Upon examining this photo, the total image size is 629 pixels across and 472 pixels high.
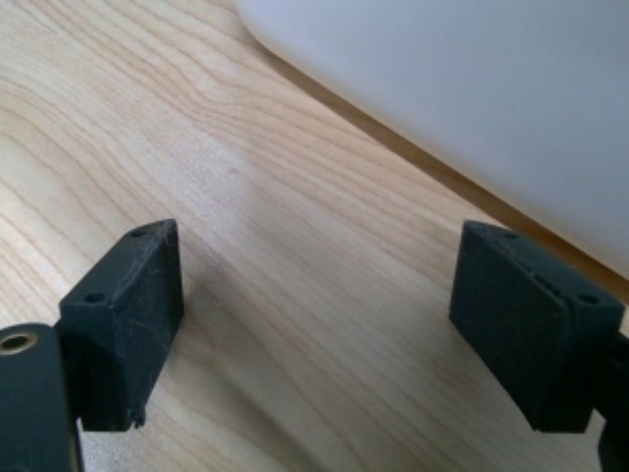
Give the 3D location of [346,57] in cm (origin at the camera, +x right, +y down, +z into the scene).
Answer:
(0.8, -4.5, 11.2)

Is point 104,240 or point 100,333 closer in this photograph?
point 100,333

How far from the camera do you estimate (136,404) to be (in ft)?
0.226

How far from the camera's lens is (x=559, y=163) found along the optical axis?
0.307 feet

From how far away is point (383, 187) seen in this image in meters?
0.124

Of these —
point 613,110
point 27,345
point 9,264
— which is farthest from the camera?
point 9,264

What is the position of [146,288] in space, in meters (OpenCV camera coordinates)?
(-0.029, 0.009, 0.073)

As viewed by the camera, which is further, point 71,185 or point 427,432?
point 71,185

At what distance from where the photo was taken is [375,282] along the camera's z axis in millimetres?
110

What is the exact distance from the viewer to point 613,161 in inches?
3.39

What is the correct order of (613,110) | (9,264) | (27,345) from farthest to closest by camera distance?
1. (9,264)
2. (613,110)
3. (27,345)

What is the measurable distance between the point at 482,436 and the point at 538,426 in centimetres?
2.9

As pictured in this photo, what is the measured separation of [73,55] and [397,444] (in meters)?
0.152

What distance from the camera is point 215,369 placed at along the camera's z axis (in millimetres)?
97

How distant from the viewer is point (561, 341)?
6.5 centimetres

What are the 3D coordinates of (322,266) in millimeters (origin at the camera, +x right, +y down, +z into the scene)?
(2, 8, 111)

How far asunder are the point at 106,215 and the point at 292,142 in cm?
5.6

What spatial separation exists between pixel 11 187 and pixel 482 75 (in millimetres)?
122

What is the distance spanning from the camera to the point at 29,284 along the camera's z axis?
0.103 metres

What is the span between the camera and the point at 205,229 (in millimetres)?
114

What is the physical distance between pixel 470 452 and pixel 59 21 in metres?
0.182

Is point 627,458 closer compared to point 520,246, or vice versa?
point 627,458

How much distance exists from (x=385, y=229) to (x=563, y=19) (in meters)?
0.059
